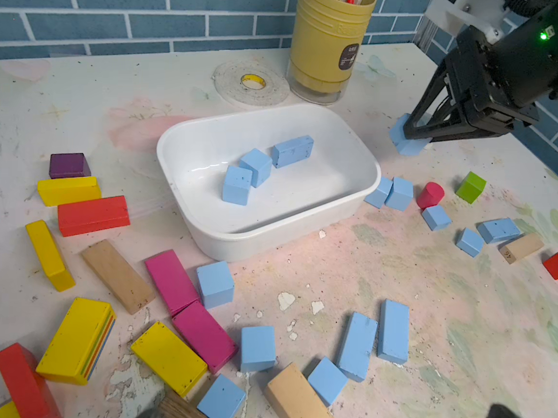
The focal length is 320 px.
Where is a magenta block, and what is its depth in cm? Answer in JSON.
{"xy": [168, 274], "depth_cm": 31.6}
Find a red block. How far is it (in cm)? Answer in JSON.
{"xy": [17, 363], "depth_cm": 23.6}
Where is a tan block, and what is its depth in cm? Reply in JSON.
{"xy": [293, 399], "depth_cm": 27.1}
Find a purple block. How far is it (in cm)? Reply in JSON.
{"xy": [68, 164], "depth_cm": 34.0}
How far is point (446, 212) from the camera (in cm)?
49.7
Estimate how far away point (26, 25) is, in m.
0.431
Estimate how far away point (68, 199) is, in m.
0.338
